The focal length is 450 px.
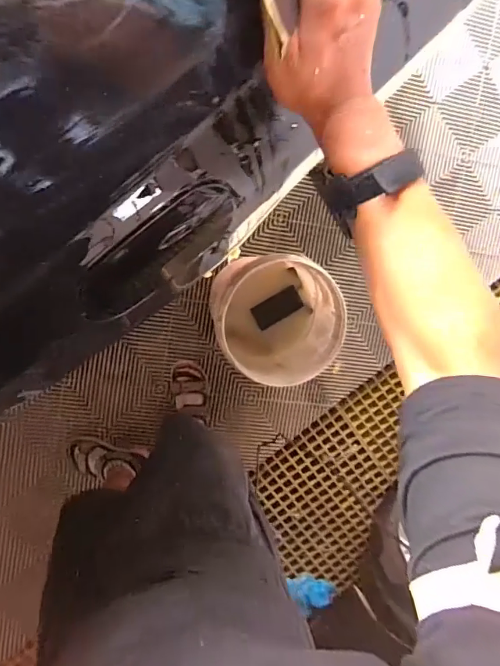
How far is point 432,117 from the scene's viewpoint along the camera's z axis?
1.25 meters

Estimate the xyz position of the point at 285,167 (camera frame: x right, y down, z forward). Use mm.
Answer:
(36, -169, 447)

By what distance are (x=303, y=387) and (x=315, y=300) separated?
1.095 feet

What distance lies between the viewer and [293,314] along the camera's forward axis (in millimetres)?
1208

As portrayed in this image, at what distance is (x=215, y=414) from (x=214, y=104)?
109.2 centimetres

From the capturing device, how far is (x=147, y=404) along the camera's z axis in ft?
4.24

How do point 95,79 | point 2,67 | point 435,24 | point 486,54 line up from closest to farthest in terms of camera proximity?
point 2,67 < point 95,79 < point 435,24 < point 486,54

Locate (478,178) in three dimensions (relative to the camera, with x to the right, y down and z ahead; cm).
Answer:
(67.3, -46.1, 133.7)

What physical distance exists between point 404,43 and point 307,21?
188mm

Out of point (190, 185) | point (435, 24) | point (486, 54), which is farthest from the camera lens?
point (486, 54)

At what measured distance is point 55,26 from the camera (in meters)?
0.20

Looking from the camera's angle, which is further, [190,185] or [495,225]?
[495,225]

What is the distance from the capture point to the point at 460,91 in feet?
4.19

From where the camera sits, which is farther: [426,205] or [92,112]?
[426,205]

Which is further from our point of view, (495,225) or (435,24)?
(495,225)

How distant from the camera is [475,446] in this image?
0.908ft

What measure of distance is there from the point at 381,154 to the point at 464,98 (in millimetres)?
1230

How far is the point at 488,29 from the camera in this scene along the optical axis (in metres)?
1.23

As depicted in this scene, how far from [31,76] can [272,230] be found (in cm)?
107.8

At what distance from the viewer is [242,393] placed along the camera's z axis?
4.472 feet

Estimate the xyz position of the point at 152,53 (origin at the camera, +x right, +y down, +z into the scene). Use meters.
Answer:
(-0.058, -0.166, 0.249)

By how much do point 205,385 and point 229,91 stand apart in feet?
3.42

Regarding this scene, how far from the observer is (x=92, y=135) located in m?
0.27
